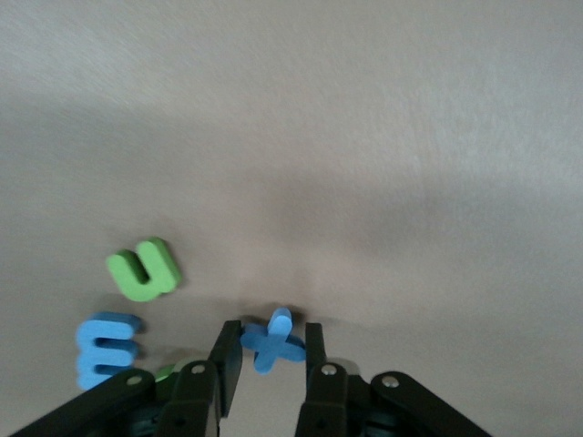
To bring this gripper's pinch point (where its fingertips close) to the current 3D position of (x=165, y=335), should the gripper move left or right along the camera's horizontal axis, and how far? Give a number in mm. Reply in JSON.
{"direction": "left", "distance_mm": 50}

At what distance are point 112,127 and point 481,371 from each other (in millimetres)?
204

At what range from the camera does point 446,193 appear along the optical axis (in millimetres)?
153

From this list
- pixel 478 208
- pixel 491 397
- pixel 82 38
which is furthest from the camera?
pixel 491 397

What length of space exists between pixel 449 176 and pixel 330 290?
0.07 metres

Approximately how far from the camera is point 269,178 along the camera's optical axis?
0.15 meters

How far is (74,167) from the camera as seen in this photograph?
144 millimetres

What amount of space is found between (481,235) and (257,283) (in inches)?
4.06

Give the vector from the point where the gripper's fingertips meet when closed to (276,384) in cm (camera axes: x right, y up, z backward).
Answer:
(0.2, -1.7, -0.7)

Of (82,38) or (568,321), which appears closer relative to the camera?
(82,38)

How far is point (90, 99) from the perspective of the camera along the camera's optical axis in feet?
0.45

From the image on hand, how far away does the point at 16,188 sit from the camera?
0.473 ft

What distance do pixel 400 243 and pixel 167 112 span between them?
0.11 m

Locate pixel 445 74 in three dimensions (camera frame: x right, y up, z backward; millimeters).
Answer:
(61, 60, -141)

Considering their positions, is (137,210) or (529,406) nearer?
(137,210)

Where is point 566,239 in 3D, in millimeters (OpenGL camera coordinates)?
(124, -8, -160)

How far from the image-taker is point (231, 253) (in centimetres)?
15.5

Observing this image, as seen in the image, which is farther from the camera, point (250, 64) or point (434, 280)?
point (434, 280)

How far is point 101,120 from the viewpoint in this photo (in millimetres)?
140

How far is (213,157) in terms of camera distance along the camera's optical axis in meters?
0.14

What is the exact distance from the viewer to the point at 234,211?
151 millimetres

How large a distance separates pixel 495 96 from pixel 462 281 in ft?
0.27

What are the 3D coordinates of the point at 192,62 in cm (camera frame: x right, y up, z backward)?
(-3.9, 6.2, -13.6)

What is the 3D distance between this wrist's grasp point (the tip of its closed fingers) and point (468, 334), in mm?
95

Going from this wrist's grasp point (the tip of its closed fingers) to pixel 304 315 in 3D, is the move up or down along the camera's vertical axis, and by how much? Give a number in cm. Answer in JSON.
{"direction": "up", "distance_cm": 1.9}

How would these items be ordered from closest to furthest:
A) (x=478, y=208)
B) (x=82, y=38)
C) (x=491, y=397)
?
(x=82, y=38), (x=478, y=208), (x=491, y=397)

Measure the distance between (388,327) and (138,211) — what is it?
0.12 metres
